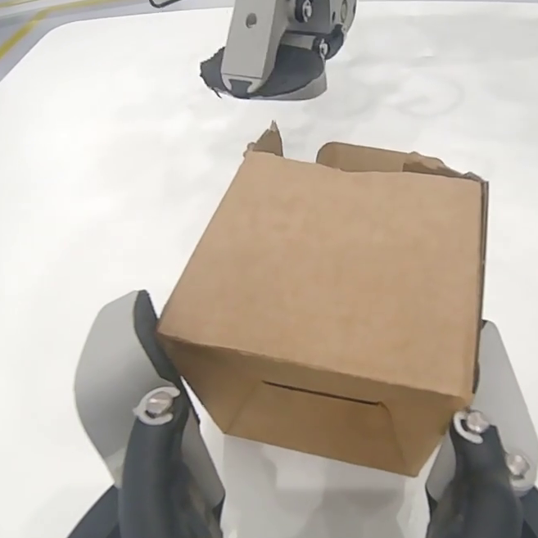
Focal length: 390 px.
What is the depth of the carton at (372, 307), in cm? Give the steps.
Actual size ≈ 8.0 cm
Opposite edges: (187, 264), (478, 332)
Size in pixels = √((478 − 187)² + (332 − 264)²) = 299 px
Distance = focal length × actual size / size in pixels = 390 × 8.0 / 299 = 10.4 cm
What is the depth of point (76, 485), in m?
0.155
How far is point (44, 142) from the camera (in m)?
0.298
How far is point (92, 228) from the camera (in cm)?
24.0
